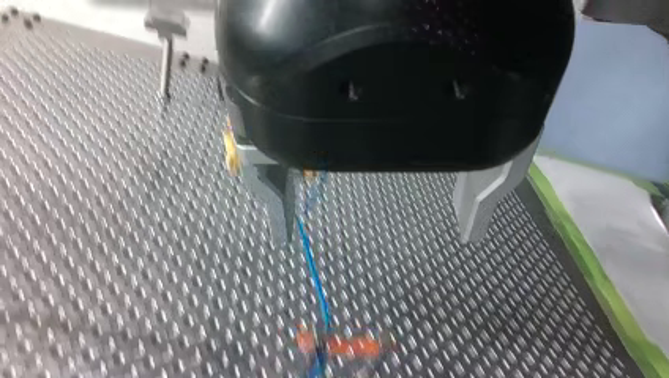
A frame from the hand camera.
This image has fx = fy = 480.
1. As seen in the photo, which lies farther from the camera: the surface at (x=456, y=276) or the surface at (x=229, y=350)? Reply in plain English.
That's the surface at (x=456, y=276).
2. Estimate depth: the surface at (x=60, y=159). Reply in plain English.
That's 0.481 m.
3. What's the camera depth reading for the surface at (x=564, y=281)? Reply in plain English.
I'd say 0.575 m.
4. What's the camera depth reading for the surface at (x=190, y=202)? Reply in plain English.
It's about 0.489 m away.
5. Range to the surface at (x=308, y=309)? Reply in plain English.
It's about 0.423 m away.
6. The surface at (x=456, y=276) to the surface at (x=190, y=202), how far? Reply in plain English.
Roughly 0.293 m.
7. distance the surface at (x=564, y=281) and the surface at (x=60, y=159)
Reply in plain English.
Just about 0.571 m.
